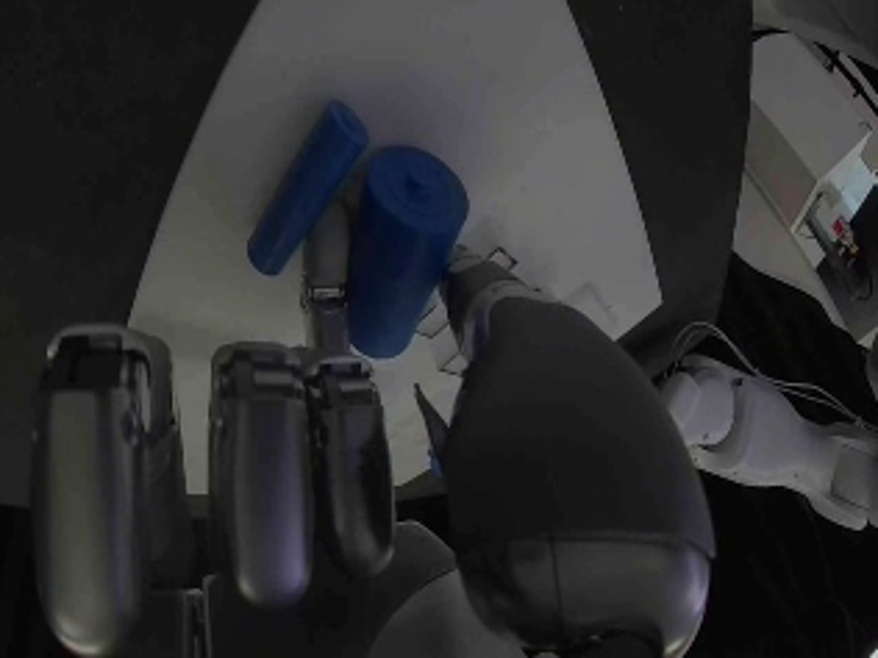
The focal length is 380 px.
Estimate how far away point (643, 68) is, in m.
0.13
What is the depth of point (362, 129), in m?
0.10
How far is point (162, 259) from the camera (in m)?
0.12
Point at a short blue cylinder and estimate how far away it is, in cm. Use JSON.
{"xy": [415, 212], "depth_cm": 10.9}
